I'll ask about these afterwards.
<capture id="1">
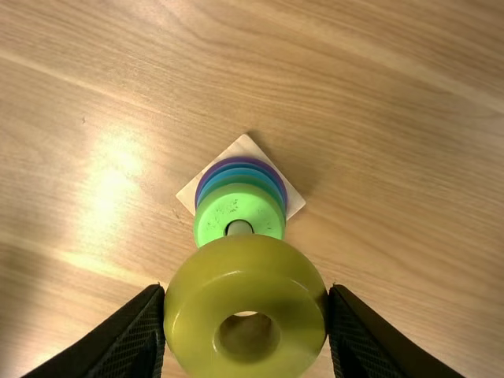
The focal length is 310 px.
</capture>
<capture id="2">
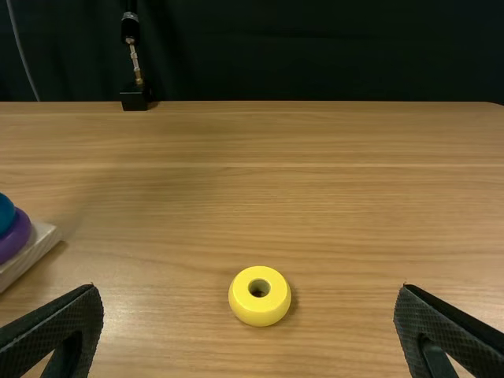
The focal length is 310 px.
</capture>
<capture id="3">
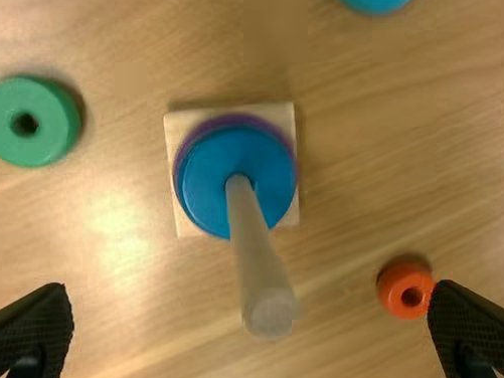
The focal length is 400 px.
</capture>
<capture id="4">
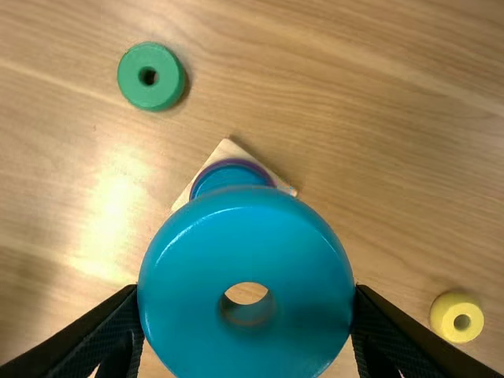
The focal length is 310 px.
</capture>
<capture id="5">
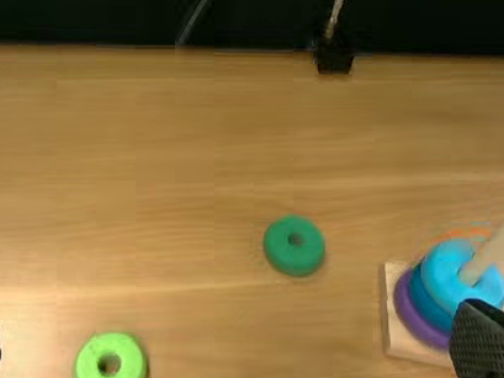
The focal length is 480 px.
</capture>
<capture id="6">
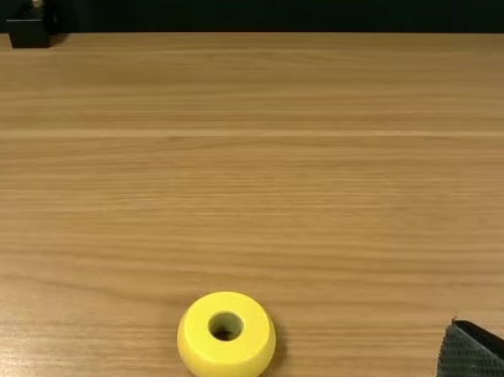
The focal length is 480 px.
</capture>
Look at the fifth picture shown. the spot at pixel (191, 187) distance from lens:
0.494 m
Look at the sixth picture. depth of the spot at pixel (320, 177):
0.373 m
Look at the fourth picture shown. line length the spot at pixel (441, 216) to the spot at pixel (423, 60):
0.154 m
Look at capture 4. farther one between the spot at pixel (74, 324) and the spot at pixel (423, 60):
the spot at pixel (423, 60)
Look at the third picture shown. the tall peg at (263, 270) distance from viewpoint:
0.119 m
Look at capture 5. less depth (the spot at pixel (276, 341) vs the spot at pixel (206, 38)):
the spot at pixel (276, 341)
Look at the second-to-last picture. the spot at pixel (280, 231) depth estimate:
0.454 m
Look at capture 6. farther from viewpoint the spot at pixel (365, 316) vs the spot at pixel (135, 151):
the spot at pixel (135, 151)
